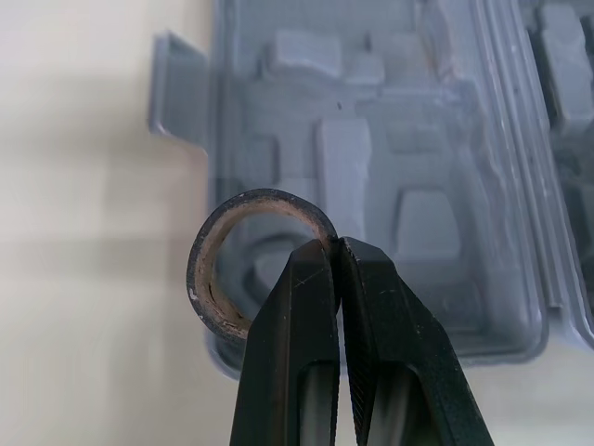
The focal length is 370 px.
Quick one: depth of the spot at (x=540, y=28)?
170mm
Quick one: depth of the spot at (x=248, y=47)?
159mm
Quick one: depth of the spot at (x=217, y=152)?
134mm
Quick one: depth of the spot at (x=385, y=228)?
143mm
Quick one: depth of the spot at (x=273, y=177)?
144mm
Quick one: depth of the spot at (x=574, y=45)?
166mm
